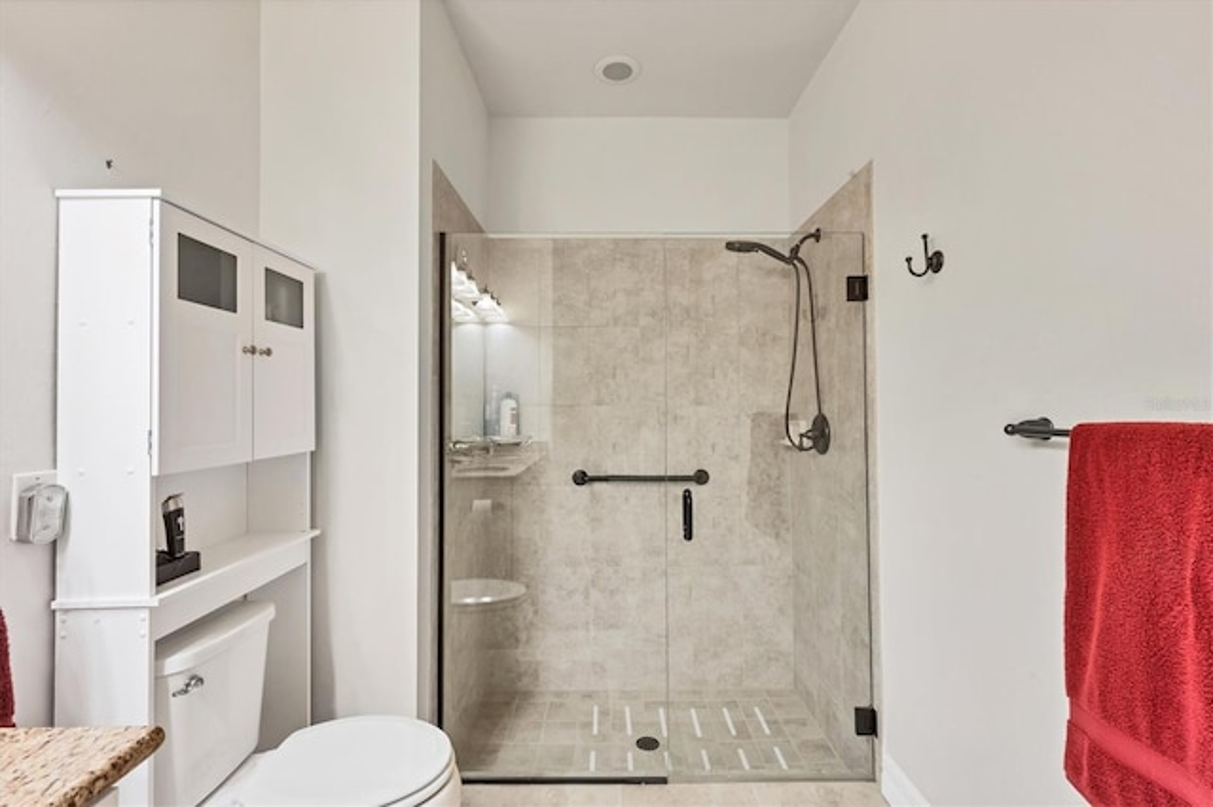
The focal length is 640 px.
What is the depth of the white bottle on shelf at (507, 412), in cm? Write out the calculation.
Endpoints: (509, 392), (509, 438)
Physical span ≈ 17.1 cm
Apparent span = 438 − 392 = 46 px
Distance from the camera = focal length × physical span ÷ apparent span = 640 × 17.1 ÷ 46 = 237.9 cm
